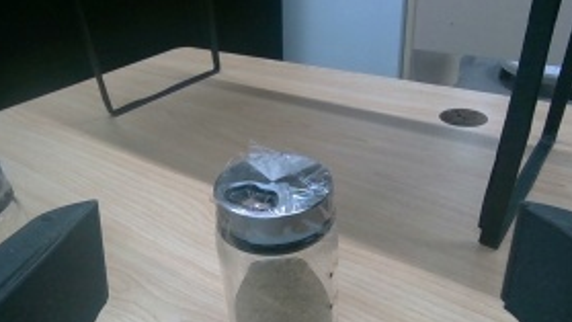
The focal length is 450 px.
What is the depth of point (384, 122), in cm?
57.5
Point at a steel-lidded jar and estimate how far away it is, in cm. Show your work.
Location: (275, 263)
Endpoints: (223, 265), (338, 260)
Size in the image = √((338 - 223)² + (265 - 260)²) = 115 px
Actual size ≈ 6.3 cm
Depth = focal length × actual size / size in the image = 450 × 6.3 / 115 = 24.7 cm
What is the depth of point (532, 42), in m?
0.265
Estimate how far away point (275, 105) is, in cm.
65.4
